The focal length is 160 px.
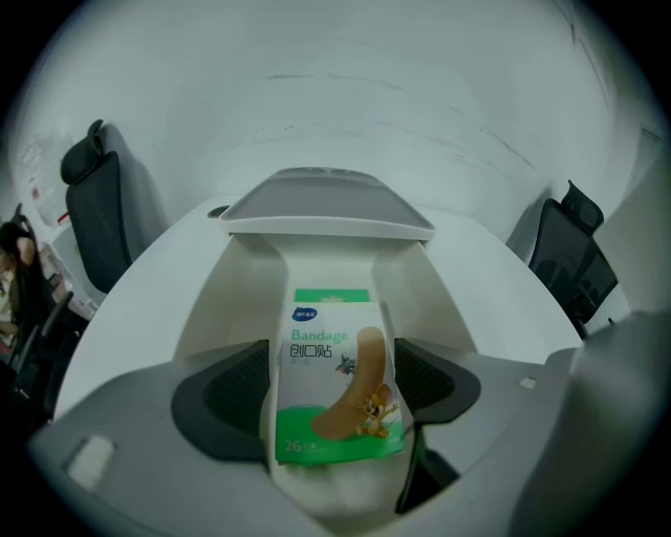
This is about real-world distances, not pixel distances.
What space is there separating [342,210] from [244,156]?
1.288 ft

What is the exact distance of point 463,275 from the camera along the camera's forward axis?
0.753 feet

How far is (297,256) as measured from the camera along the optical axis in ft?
0.57

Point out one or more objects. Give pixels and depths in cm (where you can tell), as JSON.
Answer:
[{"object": "package", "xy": [336, 377], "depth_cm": 8.4}, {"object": "table", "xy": [157, 283]}, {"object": "grey lid", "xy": [324, 203], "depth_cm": 14.7}, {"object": "open white container", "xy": [237, 303], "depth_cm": 12.8}]

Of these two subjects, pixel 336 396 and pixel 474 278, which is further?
pixel 474 278

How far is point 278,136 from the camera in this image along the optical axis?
1.035ft

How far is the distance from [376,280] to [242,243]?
0.14 m

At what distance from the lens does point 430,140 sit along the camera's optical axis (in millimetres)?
329

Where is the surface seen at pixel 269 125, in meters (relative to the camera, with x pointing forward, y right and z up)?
(0.293, -0.158, 0.342)

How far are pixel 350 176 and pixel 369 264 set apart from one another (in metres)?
0.17

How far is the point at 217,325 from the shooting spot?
0.10m

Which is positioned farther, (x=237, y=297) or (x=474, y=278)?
(x=474, y=278)

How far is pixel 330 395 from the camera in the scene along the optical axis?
7.6cm

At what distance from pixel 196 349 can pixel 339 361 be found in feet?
0.33

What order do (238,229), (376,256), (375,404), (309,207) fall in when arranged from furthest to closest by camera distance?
1. (376,256)
2. (309,207)
3. (238,229)
4. (375,404)

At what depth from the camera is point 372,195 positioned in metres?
0.19

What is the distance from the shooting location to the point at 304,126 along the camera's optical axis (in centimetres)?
30.6

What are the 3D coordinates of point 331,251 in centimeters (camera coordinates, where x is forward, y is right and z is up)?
(17.1, -0.4, 1.6)
